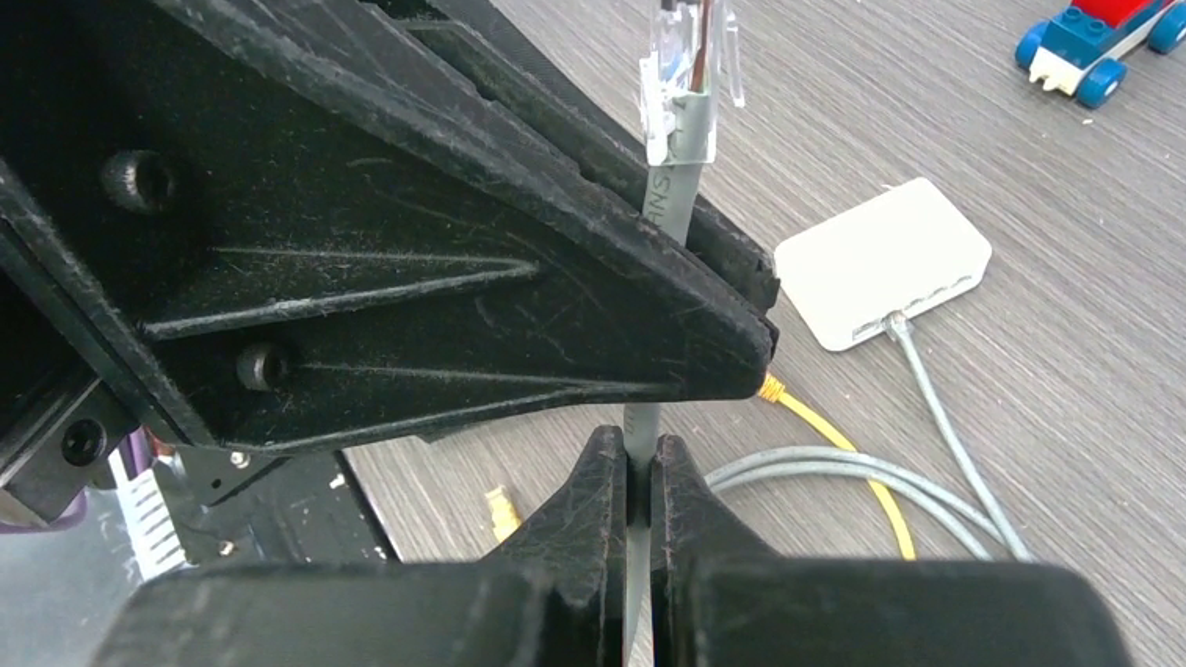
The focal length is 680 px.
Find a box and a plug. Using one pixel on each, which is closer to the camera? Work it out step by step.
Box: pixel (882, 265), depth ≈ 37.5 cm
Plug: pixel (685, 64), depth ≈ 7.6 cm
Comparison: 7.6 < 37.5
Closer to the camera: plug
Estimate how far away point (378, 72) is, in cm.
6.6
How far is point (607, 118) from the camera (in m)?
0.098
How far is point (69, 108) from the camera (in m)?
0.067
